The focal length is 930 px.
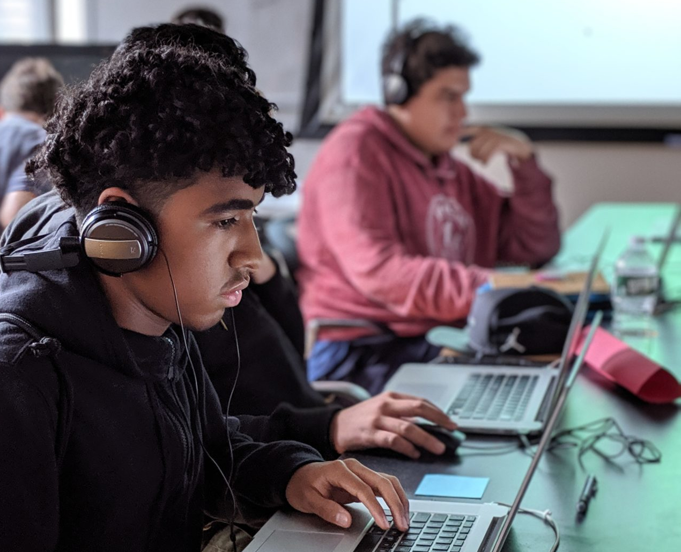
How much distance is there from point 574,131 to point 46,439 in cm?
321

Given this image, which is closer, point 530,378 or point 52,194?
point 52,194

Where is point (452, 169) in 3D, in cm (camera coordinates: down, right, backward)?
(-28, 29, -244)

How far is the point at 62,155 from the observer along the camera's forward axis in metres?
0.79

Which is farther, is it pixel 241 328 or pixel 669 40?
pixel 669 40

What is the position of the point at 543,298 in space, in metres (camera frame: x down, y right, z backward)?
(0.04, 0.35, -1.62)

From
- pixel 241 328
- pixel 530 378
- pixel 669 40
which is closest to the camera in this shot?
pixel 241 328

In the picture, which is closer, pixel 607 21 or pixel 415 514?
pixel 415 514

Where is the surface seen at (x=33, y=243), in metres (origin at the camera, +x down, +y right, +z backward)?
(-0.03, -0.27, -0.80)

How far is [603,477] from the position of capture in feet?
3.51

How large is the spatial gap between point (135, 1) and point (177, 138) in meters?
3.27

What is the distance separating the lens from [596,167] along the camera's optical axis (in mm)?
3660

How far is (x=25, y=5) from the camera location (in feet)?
12.8

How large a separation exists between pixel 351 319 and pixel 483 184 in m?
0.69

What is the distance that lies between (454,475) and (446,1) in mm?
2909

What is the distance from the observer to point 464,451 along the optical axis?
3.77ft

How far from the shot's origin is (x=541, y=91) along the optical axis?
3.65m

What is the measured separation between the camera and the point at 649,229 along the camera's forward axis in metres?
2.82

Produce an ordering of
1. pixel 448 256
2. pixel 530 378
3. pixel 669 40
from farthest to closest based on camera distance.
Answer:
pixel 669 40
pixel 448 256
pixel 530 378

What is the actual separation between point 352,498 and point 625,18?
305cm

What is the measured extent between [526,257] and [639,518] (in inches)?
65.2

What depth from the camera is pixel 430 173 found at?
2309 millimetres

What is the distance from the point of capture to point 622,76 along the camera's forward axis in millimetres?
3557
